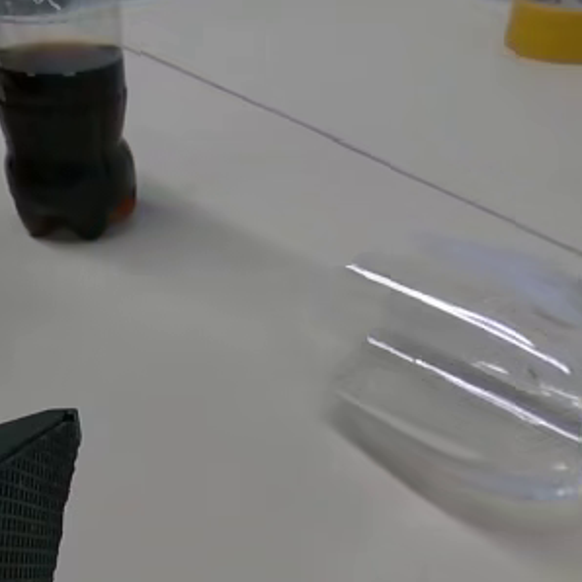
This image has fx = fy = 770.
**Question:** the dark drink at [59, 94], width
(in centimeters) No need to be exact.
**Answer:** 5 cm or so.

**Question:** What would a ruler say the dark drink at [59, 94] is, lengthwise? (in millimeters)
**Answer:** 83 mm, roughly.

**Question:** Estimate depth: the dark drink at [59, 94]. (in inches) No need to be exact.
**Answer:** 12 in from the camera.

